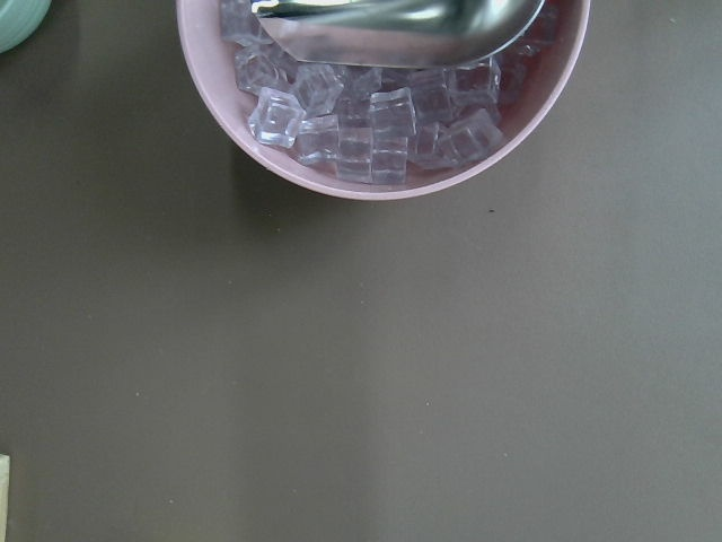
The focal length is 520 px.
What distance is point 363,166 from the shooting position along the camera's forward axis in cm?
30.0

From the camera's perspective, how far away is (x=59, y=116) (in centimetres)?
36.7

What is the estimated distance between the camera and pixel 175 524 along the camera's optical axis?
36.3cm

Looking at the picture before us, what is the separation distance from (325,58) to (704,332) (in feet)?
0.939

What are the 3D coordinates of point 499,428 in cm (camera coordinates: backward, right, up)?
(-34.2, 9.0, -10.4)

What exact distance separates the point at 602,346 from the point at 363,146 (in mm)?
199

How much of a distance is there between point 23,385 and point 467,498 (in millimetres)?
320

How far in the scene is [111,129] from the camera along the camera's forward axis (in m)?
0.364

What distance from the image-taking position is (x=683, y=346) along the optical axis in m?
0.331

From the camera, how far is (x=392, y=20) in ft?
0.831

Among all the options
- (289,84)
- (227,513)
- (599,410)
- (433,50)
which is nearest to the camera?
(433,50)

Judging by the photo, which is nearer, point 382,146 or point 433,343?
point 382,146

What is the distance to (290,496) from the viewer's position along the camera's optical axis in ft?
1.166

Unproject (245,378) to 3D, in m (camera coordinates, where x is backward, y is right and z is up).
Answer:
(-0.357, -0.080, -0.075)

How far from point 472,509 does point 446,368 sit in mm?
95

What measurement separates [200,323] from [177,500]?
12.5 cm

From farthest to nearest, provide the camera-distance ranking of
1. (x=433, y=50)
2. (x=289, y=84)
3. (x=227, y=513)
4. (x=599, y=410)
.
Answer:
(x=227, y=513) > (x=599, y=410) > (x=289, y=84) > (x=433, y=50)

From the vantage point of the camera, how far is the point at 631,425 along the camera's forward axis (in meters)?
0.334

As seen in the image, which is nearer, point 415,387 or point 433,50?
point 433,50

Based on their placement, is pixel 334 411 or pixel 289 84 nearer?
pixel 289 84

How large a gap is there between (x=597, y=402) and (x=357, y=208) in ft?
0.659

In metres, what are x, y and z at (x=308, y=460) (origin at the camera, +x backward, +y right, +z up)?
(-0.354, -0.037, -0.129)

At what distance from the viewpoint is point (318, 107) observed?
293 millimetres
